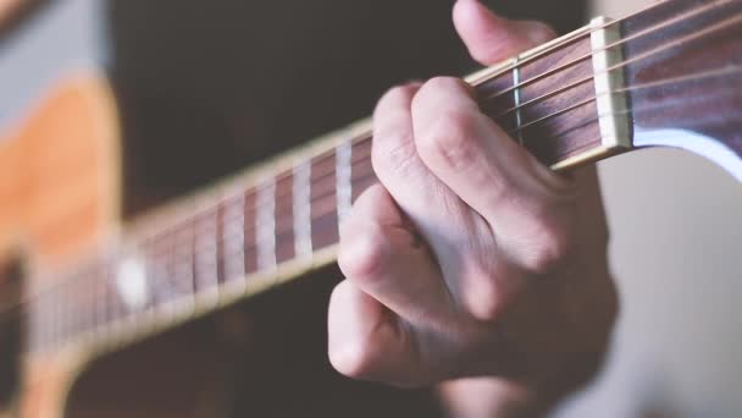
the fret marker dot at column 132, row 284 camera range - 57 cm
